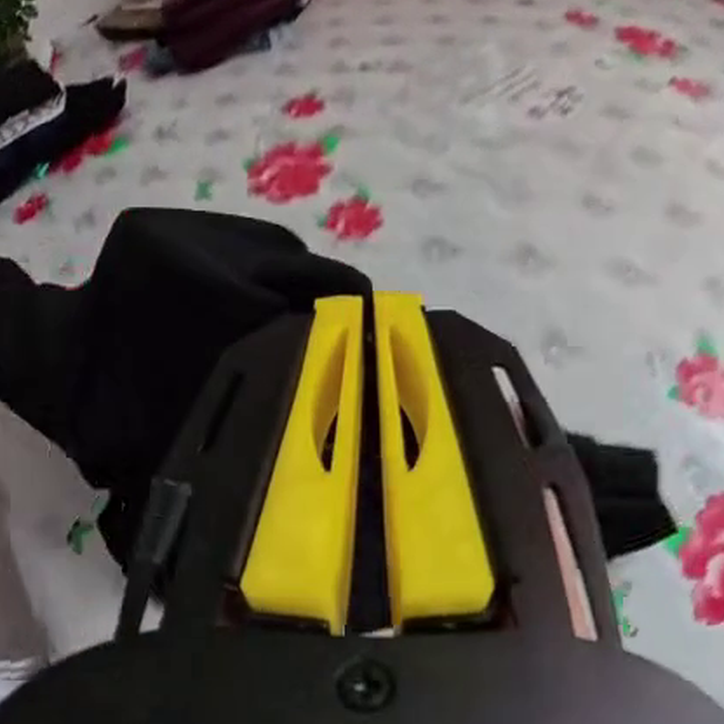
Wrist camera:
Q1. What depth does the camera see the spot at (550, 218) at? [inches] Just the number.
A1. 25.0

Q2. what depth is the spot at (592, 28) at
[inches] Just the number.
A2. 34.8

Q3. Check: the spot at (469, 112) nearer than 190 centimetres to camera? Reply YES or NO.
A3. YES.

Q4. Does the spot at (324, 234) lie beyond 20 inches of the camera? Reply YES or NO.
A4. YES.

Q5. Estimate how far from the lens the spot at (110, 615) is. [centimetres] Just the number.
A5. 45.6

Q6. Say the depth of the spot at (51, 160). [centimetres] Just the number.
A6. 91.7

